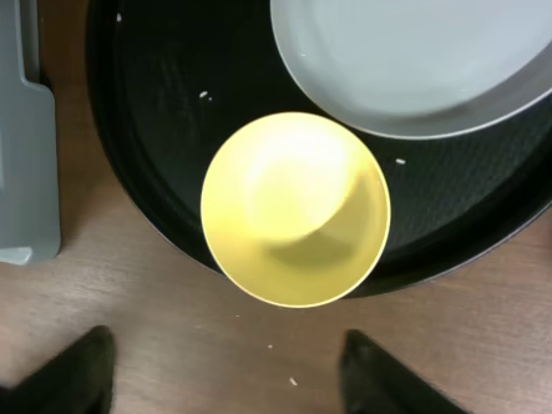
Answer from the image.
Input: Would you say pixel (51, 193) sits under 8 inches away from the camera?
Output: no
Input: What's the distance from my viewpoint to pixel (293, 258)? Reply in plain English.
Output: From where the picture was taken, pixel (293, 258) is about 11.0 inches away.
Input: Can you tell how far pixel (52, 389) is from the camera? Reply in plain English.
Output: Pixel (52, 389) has a depth from the camera of 2.4 inches.
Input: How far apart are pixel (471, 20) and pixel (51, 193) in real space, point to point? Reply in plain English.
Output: Between pixel (471, 20) and pixel (51, 193), the distance is 14.3 inches.
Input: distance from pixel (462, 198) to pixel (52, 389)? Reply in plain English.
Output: Between pixel (462, 198) and pixel (52, 389), the distance is 10.1 inches.
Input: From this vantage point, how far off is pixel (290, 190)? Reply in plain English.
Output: Relative to the camera, pixel (290, 190) sits at a depth of 11.2 inches.
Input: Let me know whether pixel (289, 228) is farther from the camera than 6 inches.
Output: yes
